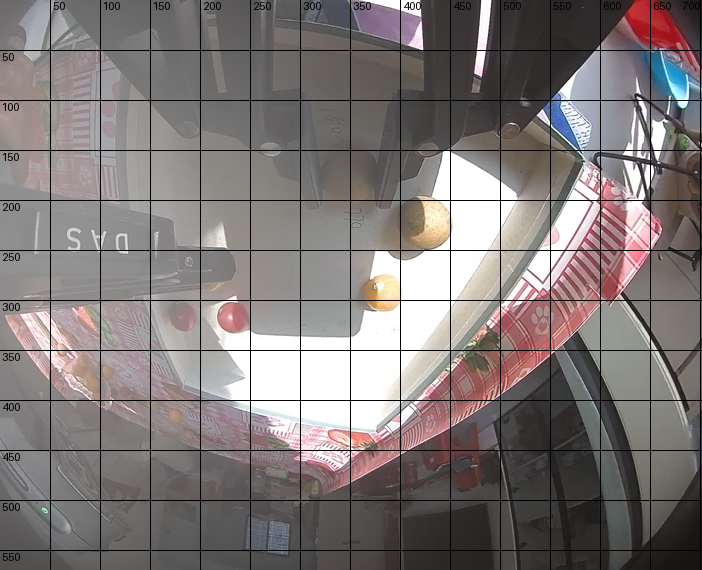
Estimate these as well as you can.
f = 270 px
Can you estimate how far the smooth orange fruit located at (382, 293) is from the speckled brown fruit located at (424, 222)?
It's about 5.1 cm.
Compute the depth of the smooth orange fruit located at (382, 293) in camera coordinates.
That's 15.0 cm.
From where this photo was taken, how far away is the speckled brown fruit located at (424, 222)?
The speckled brown fruit located at (424, 222) sits about 11.5 cm away.
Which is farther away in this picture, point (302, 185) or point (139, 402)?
The farther one is point (139, 402).
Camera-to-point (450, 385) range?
20.7 cm from the camera.
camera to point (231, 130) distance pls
6.9 cm, roughly.
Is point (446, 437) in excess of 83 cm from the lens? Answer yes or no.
Yes
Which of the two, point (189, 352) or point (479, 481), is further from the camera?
That would be point (479, 481).
